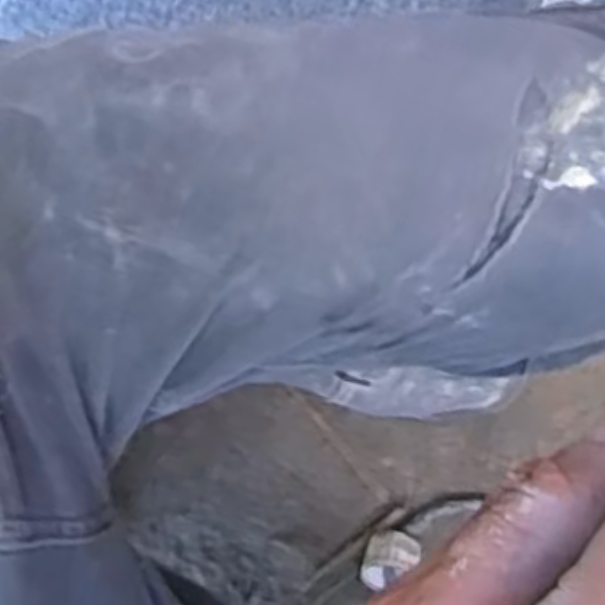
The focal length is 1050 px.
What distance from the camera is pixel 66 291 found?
37.3 cm

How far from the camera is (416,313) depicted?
32.6 cm

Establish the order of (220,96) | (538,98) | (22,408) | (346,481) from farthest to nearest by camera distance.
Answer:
(346,481), (22,408), (220,96), (538,98)

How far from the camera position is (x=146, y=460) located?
0.763 metres

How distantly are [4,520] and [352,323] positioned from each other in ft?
0.488

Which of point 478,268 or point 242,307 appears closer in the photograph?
point 478,268

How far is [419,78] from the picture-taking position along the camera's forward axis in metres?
0.317

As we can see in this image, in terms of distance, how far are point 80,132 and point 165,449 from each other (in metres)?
0.445

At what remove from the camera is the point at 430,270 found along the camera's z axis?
12.32 inches

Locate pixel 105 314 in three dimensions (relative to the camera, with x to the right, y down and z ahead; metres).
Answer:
(-0.069, 0.004, 0.376)

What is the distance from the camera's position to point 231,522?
0.739 meters

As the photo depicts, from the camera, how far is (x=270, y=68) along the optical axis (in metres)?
0.338

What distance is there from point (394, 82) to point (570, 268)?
7.9cm

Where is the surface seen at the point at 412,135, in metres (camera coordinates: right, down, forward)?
(0.033, -0.050, 0.311)

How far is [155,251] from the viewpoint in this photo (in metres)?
0.355

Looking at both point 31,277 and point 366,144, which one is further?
point 31,277

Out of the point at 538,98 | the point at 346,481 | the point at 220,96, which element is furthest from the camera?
the point at 346,481

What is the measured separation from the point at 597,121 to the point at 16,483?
244 millimetres

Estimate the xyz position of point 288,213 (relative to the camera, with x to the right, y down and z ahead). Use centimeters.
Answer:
(-0.4, -2.8, 32.7)

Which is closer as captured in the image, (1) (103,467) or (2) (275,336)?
(2) (275,336)

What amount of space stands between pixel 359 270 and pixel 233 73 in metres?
0.079

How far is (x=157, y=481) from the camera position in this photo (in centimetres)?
75.6

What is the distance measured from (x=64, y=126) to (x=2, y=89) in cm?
3.3
